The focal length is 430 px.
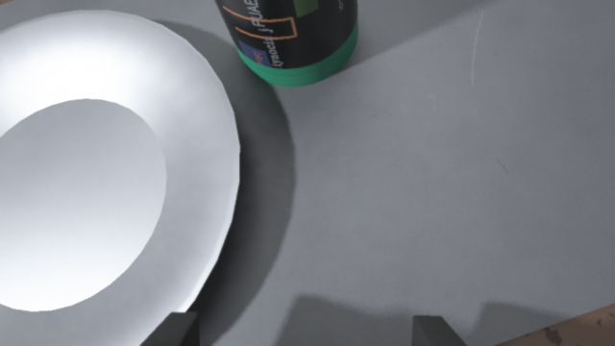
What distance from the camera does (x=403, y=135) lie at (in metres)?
0.19

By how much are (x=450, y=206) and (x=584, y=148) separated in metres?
0.06

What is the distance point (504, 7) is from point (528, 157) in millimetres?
76

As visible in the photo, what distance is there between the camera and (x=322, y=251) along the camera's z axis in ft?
0.57

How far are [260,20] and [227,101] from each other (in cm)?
3.6

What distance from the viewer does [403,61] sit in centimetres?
19.9

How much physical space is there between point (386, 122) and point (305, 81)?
1.65 inches

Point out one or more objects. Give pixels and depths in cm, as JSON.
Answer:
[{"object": "plate", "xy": [108, 178], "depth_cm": 19.3}]

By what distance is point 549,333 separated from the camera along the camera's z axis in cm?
15.3

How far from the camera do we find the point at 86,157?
0.20 m

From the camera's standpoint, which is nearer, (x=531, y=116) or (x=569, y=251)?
(x=569, y=251)

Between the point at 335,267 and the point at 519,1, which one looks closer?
the point at 335,267

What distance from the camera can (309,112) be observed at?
7.71 inches

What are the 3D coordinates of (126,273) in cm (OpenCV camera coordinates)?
(-7.4, 4.1, 17.6)

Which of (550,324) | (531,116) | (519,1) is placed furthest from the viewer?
(519,1)

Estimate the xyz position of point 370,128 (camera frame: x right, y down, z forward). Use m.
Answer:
(0.028, -0.020, 0.189)

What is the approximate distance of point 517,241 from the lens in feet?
0.54

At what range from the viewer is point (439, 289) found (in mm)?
162
